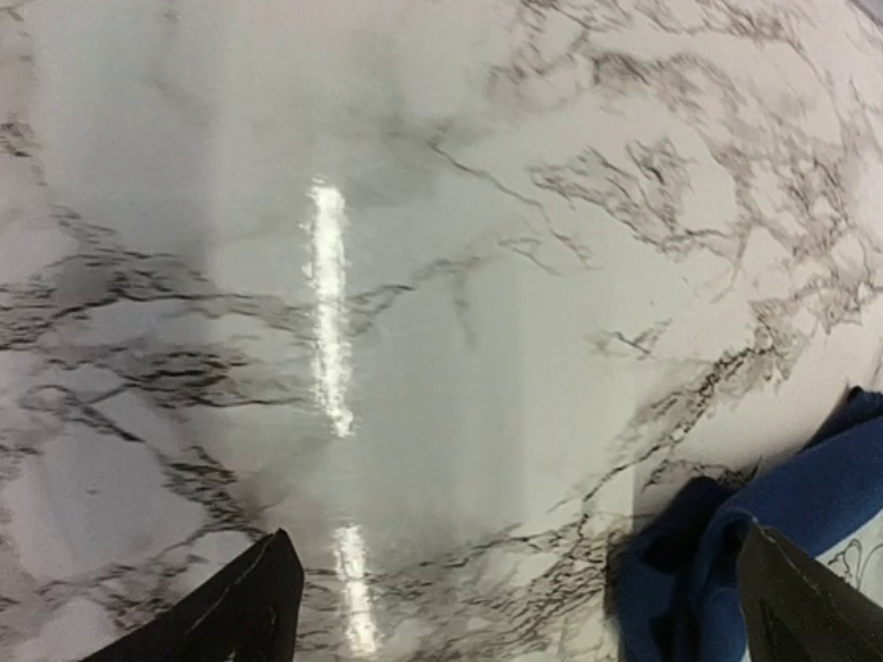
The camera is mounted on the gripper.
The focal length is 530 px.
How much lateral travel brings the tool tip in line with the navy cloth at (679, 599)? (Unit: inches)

right 2.2 in

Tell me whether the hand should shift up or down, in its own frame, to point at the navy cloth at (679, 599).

down

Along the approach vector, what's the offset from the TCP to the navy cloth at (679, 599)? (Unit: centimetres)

3.7 cm

